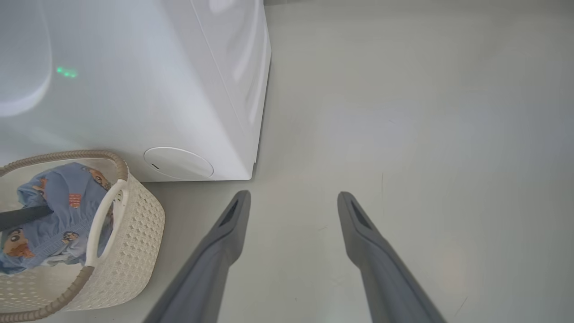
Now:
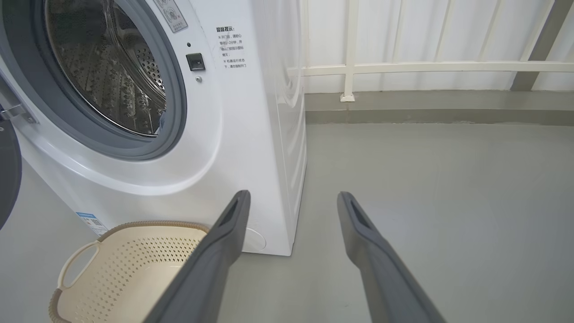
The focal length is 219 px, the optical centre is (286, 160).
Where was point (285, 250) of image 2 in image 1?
[243, 174]
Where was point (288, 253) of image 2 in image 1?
[247, 176]
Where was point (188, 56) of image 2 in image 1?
out of view
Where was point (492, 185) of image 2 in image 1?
[511, 67]
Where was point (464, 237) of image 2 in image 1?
[475, 133]
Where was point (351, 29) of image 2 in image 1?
out of view
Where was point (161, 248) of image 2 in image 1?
hidden
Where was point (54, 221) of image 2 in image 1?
out of view
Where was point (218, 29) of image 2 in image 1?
out of view
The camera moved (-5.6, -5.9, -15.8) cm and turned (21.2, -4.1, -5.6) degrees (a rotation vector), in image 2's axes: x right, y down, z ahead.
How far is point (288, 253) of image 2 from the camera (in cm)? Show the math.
Match in image 1: (247, 176)
Lens distortion: small
Corrected for the turn = (247, 176) rotated by (-21.2, 4.1, 5.6) degrees = (254, 259)
Disparity in x = 254 - 288 = -34 px
Pixels from centre = 254 - 286 = -32 px
Depth = (focal length · move right - pixels from centre · move ahead) / disparity = (219 · (-5.6) - (-32) · (-15.8)) / (-34) = (-1226.4 - 505.6) / (-34) = -1732 / (-34) = 50.9 cm
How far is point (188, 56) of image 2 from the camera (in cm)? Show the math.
Match in image 1: out of view, so can't triangulate
Estimated depth ≈ 29.1 cm
